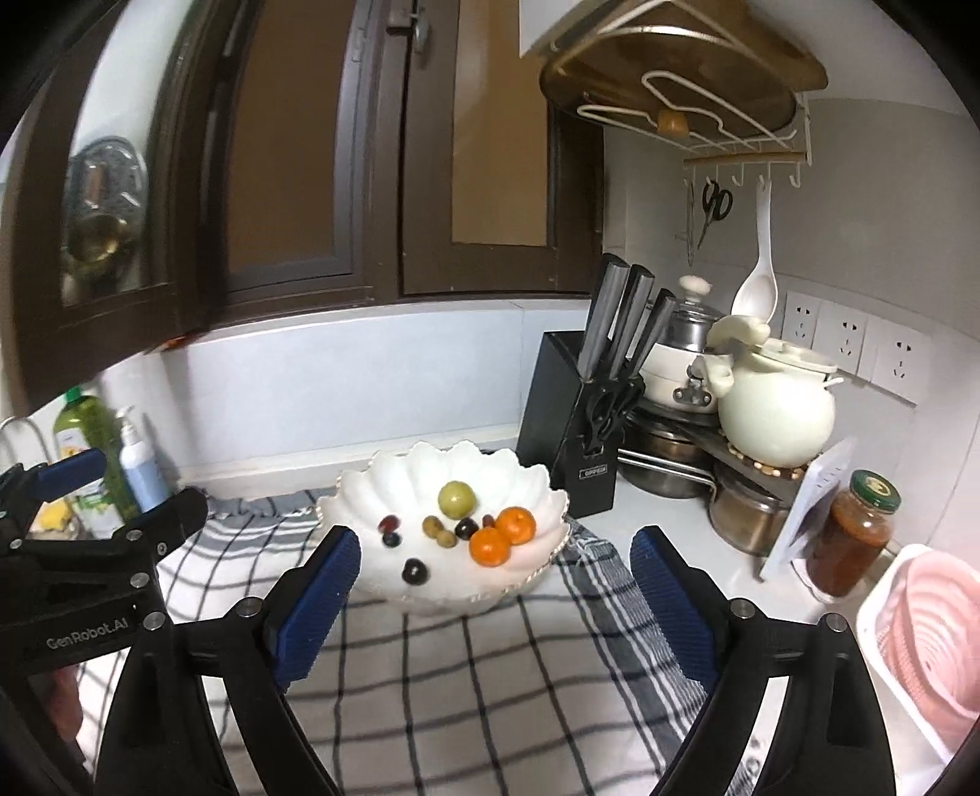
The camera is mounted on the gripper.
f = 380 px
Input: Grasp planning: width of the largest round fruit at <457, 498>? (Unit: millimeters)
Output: 48 millimeters
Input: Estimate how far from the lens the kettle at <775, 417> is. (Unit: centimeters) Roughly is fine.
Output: 32 centimeters
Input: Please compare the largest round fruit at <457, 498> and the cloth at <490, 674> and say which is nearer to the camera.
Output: the cloth
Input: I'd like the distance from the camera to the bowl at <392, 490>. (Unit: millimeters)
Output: 488 millimeters
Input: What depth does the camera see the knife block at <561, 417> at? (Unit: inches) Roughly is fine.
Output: 17 inches
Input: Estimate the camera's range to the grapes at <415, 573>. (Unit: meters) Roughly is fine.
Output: 0.36 meters
